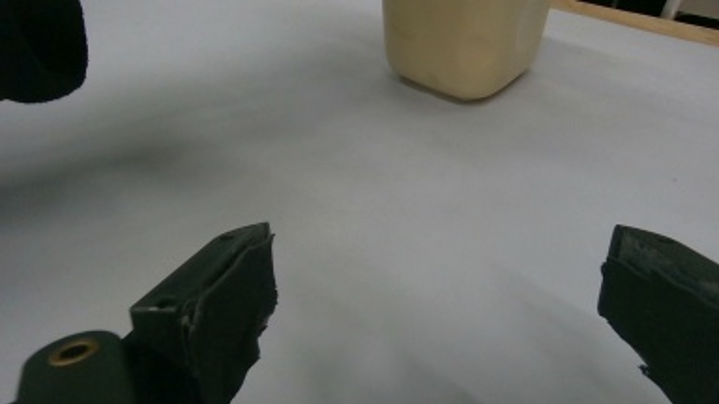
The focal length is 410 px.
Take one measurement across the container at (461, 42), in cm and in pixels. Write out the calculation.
Real size: about 9.5 cm
Opposite edges: (386, 50), (536, 50)
Apparent size = 536 - 386 = 150 px
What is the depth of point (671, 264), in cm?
7.2
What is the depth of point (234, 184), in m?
0.205
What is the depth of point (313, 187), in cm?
20.2
